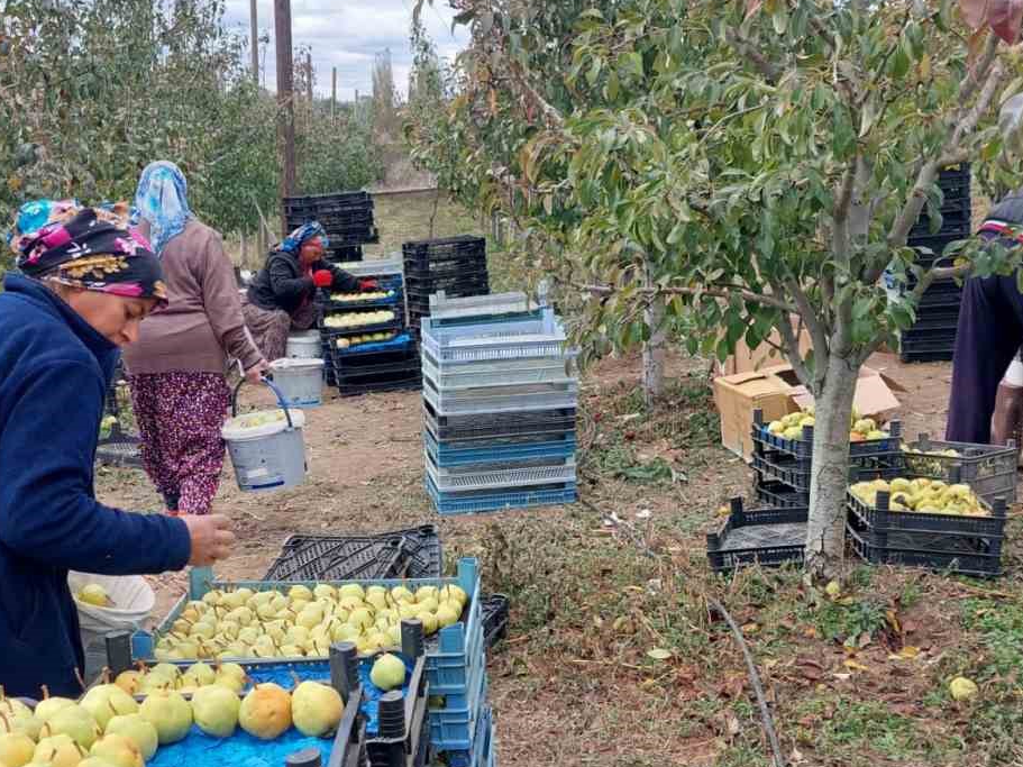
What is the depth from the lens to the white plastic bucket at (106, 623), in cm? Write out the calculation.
Edges: (94, 575), (94, 681)
Actual size parallel to the image plane ≈ 32.1 cm
Size in pixels = 681 - 575 = 106 px
Focal length ≈ 1240 px
Depth = focal length * actual size / size in pixels = 1240 * 32.1 / 106 = 375.5 cm
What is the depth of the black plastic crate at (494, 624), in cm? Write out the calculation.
Edges: (492, 593), (495, 649)
Actual size parallel to the image plane ≈ 25.9 cm
Size in pixels = sqrt((495 - 492)^2 + (649 - 593)^2) = 56 px
Depth = focal length * actual size / size in pixels = 1240 * 25.9 / 56 = 573.5 cm
